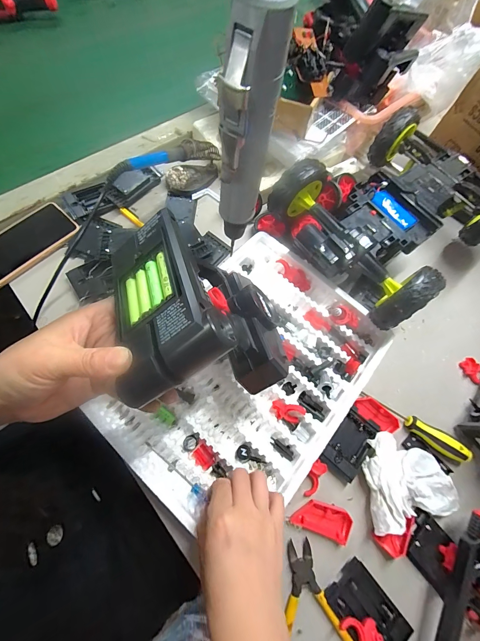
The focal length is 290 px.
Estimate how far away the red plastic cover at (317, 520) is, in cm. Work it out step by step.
Opposite edges: (290, 515), (347, 540)
Real span ≈ 7.3 cm
Apparent span = sqrt((347 - 290)^2 + (540 - 515)^2) = 62 px
Depth = focal length * real span / apparent span = 290 * 7.3 / 62 = 34.1 cm
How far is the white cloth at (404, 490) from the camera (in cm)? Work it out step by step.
Opposite edges: (384, 432), (384, 536)
Real span ≈ 12.6 cm
Apparent span = 536 - 432 = 104 px
Depth = focal length * real span / apparent span = 290 * 12.6 / 104 = 35.1 cm
